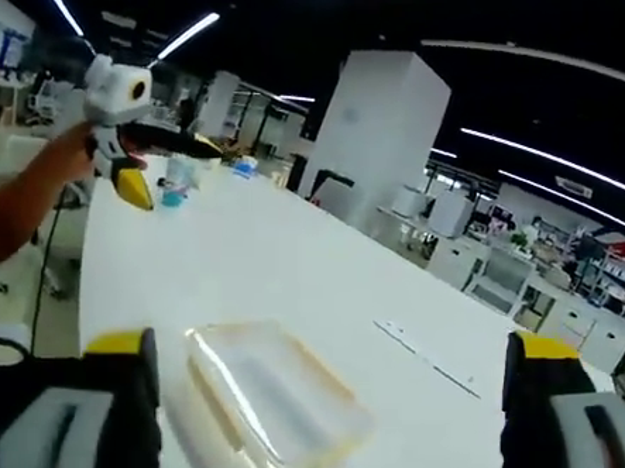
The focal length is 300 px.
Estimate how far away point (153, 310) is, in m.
0.382
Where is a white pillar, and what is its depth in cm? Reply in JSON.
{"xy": [388, 103], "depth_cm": 321.2}
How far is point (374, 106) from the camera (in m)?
3.328
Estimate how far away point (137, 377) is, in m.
0.065
